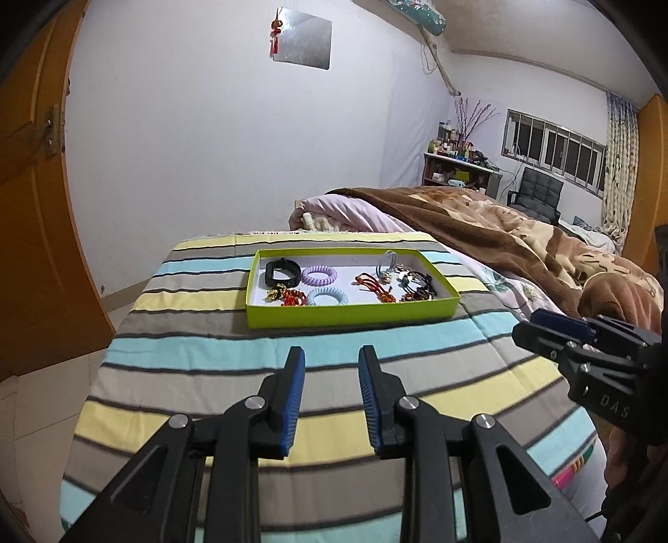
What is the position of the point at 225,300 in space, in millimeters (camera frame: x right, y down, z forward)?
(-144, 19, 332)

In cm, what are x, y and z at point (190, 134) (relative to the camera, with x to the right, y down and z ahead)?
(-66.0, -72.2, 92.5)

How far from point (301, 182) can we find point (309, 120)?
1.294 feet

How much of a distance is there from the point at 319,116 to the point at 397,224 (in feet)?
3.550

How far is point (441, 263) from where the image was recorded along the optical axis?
18.32 inches

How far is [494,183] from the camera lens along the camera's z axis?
6.461ft

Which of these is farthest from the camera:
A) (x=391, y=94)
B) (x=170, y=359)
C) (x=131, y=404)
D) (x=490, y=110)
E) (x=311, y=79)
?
(x=490, y=110)

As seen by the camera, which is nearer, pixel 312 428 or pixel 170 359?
pixel 312 428

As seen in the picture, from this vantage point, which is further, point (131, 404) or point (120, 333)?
point (120, 333)

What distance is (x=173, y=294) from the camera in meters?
0.330

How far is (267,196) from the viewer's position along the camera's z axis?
137.8 centimetres

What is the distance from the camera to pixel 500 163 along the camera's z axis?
6.429ft

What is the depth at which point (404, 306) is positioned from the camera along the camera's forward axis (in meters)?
0.304

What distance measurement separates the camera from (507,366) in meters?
0.256

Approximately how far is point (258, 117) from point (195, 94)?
1.228ft

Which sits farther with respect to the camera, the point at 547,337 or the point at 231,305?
the point at 231,305

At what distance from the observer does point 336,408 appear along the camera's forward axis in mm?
215

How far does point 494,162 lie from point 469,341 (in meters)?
2.649

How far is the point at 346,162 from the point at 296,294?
5.128ft

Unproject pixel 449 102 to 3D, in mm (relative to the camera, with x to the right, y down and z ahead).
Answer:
(1305, -2020, 2041)

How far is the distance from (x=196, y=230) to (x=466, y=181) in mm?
2379

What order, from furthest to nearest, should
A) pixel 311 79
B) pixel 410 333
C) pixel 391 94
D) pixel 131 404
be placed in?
pixel 391 94 → pixel 311 79 → pixel 410 333 → pixel 131 404

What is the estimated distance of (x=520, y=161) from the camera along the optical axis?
1.797m
